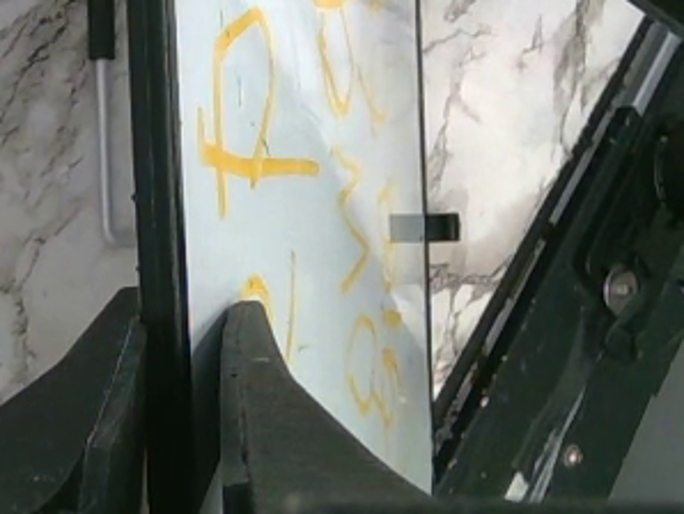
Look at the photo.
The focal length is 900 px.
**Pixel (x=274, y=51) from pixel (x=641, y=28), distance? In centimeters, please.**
~43.8 centimeters

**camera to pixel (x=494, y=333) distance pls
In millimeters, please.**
Close to 480 millimeters.

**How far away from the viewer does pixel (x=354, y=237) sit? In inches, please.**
Looks like 10.1 inches.

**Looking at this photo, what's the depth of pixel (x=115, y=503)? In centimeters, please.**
Pixel (x=115, y=503) sits about 9.2 centimeters away.

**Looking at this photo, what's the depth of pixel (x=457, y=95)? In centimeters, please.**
About 45.5 centimeters.

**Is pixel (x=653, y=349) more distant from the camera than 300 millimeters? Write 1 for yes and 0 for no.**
1

